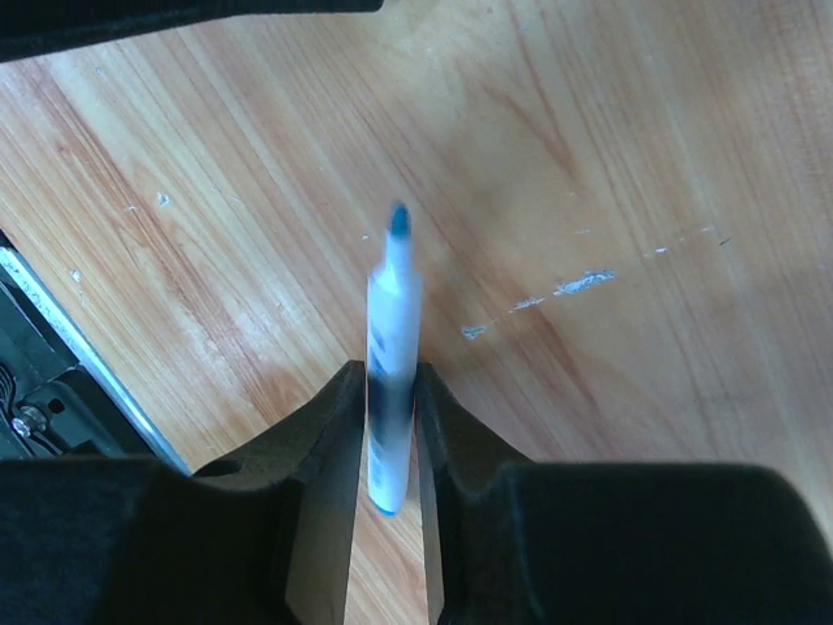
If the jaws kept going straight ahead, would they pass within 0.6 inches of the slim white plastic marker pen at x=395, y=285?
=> No.
